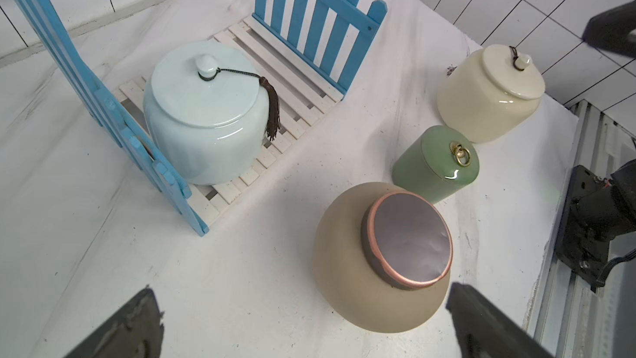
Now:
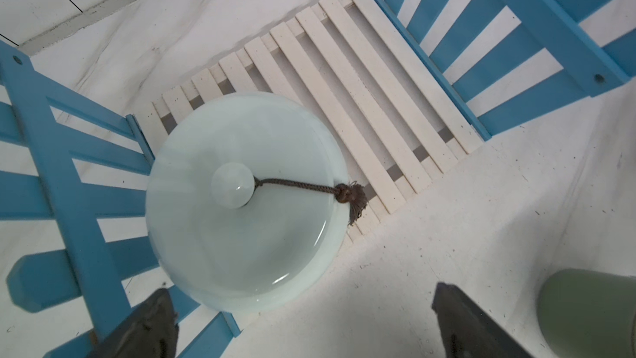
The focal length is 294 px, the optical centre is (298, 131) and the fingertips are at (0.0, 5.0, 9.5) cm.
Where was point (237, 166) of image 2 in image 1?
[210, 58]
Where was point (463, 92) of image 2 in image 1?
[325, 69]
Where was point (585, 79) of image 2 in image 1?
[366, 31]
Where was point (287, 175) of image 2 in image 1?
[233, 68]
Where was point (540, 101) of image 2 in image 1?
[357, 57]
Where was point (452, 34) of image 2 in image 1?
[310, 35]
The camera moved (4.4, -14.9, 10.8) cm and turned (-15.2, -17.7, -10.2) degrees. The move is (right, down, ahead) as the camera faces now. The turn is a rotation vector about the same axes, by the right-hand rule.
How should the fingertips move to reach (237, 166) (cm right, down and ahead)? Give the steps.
In image 1: (210, 58)
Lens distortion: small
Corrected for the turn = (210, 58) rotated by (15.2, 17.7, 10.2) degrees = (321, -36)
Parallax in y = -36 - 166 = -202 px
Pixels from centre = -36 - 131 = -167 px
Depth = (focal length * move down - pixels from centre * move ahead) / parallax = (294 * (-14.9) - (-167) * 10.8) / (-202) = (-4380.6 - (-1803.6)) / (-202) = -2577 / (-202) = 12.8 cm
Right of the camera = (x - centre x) * depth / focal length = (237 - 298) * 12.8 / 294 = -2.7 cm
Down from the camera = (y - centre y) * depth / focal length = (166 - 131) * 12.8 / 294 = 1.5 cm
From the fingertips = (right, down, depth) - fingertips = (-2.7, 1.5, 12.8) - (0.0, 5.0, 9.5) = (-2.7, -3.5, 3.3) cm
Would closing now pinch that exact spot? no
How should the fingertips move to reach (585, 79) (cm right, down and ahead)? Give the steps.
In image 1: (366, 31)
Lens distortion: small, but non-square pixels can throw off triangulation
Depth by eye: about 16.8 cm
Right of the camera = (x - centre x) * depth / focal length = (585 - 298) * 16.8 / 294 = 16.4 cm
Down from the camera = (y - centre y) * depth / focal length = (79 - 131) * 16.8 / 294 = -3.0 cm
From the fingertips = (right, down, depth) - fingertips = (16.4, -3.0, 16.8) - (0.0, 5.0, 9.5) = (16.4, -8.0, 7.3) cm
Would closing now pinch that exact spot? no
